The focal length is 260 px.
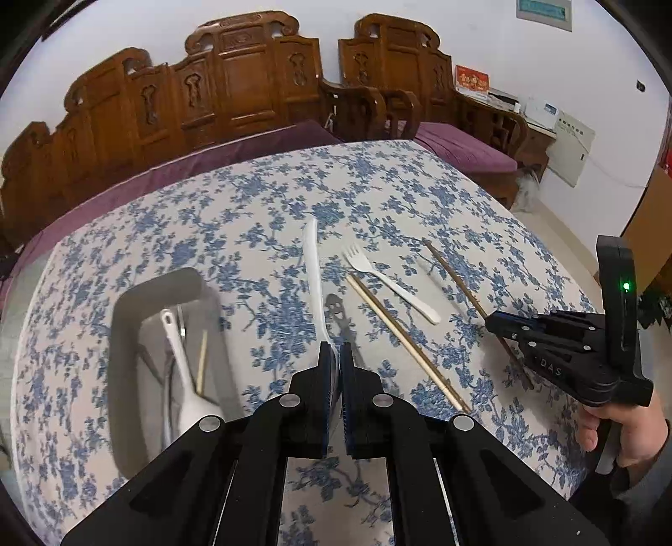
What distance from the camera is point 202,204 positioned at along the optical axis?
1.375 ft

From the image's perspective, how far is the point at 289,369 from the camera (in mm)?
236

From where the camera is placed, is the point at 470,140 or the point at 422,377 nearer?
the point at 422,377

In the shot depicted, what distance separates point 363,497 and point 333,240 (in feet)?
1.01

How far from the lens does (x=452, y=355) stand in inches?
9.60

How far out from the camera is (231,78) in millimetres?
800

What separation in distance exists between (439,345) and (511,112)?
1.27 metres

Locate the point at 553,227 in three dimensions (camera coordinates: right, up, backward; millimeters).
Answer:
(1442, 387, -1222)

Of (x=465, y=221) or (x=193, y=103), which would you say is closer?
(x=465, y=221)

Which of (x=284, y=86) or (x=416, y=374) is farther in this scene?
(x=284, y=86)

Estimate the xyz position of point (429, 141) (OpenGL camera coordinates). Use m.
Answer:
(0.364, 0.559, -0.843)

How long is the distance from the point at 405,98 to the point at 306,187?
53.3cm

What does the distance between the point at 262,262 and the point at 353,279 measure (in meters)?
0.12

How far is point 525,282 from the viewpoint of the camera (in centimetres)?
30.8

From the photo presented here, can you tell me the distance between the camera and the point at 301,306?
0.28 metres

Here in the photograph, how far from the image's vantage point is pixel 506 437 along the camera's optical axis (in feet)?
0.60

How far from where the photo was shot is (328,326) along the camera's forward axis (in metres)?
0.27

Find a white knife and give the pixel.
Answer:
[313, 269]
